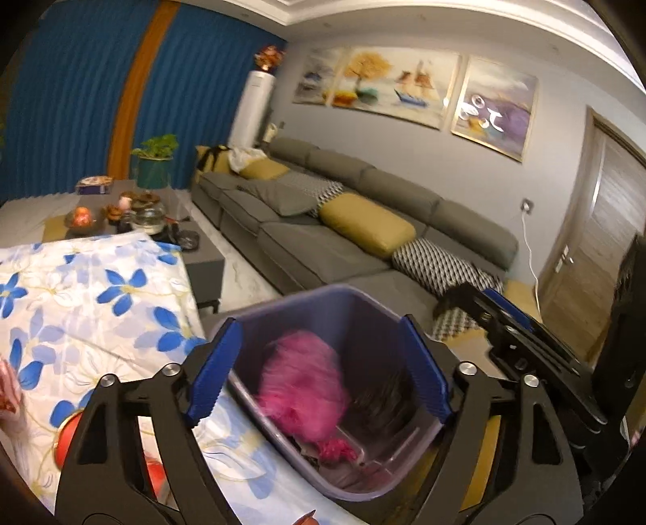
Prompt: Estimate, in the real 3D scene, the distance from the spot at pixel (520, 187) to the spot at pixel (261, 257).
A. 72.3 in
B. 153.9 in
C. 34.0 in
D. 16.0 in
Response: A

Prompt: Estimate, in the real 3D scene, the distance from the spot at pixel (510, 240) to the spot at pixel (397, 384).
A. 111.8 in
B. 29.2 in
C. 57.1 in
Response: C

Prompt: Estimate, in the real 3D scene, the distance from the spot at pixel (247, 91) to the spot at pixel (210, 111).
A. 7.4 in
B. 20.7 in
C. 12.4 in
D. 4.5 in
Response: B

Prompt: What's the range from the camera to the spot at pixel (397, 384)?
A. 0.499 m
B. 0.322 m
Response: B

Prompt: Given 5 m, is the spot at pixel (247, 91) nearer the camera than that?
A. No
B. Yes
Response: B

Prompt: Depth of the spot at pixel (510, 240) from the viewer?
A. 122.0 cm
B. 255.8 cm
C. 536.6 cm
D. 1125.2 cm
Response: A

